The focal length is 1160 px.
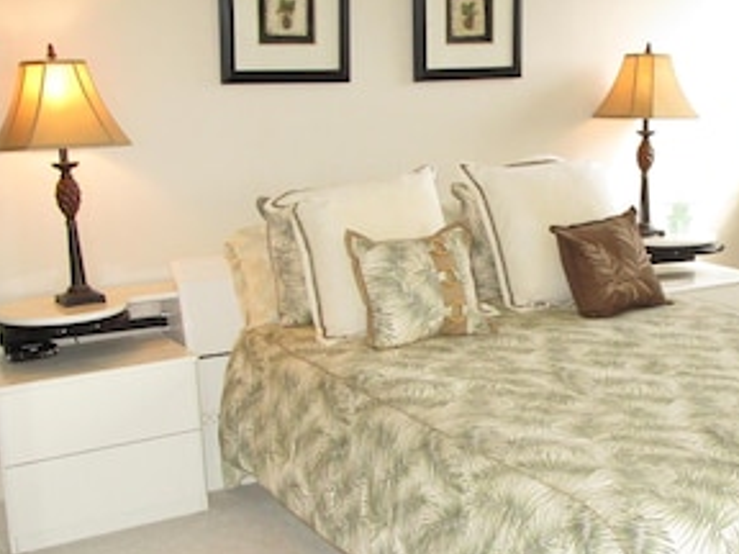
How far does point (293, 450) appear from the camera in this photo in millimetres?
3414

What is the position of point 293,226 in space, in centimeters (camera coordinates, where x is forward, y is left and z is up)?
(379, 24, 16)

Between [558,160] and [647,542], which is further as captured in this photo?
[558,160]

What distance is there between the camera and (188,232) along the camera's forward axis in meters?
4.29

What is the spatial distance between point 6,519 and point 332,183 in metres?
1.71

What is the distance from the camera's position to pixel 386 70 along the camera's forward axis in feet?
14.9

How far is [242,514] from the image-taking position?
388cm

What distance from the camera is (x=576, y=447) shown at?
8.57 ft

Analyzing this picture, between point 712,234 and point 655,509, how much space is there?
10.9 feet

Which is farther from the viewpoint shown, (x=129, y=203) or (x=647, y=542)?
(x=129, y=203)

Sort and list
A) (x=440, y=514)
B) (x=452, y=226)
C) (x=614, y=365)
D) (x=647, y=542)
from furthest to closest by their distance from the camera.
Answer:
(x=452, y=226)
(x=614, y=365)
(x=440, y=514)
(x=647, y=542)

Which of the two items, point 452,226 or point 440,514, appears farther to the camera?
point 452,226

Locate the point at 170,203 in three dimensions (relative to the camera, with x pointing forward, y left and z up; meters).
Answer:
(4.25, 0.70, 0.26)

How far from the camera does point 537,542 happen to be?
235cm

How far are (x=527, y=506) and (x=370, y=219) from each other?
1561 millimetres

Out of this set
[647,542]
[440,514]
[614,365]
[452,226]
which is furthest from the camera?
[452,226]

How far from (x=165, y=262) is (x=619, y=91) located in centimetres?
198

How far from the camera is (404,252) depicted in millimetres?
3643

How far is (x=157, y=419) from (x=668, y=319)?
1678 millimetres

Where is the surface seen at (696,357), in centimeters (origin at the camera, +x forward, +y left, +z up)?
(328, -95, -23)

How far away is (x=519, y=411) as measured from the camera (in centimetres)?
289

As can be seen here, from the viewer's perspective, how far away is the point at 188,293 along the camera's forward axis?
3947mm

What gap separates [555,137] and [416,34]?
800 mm
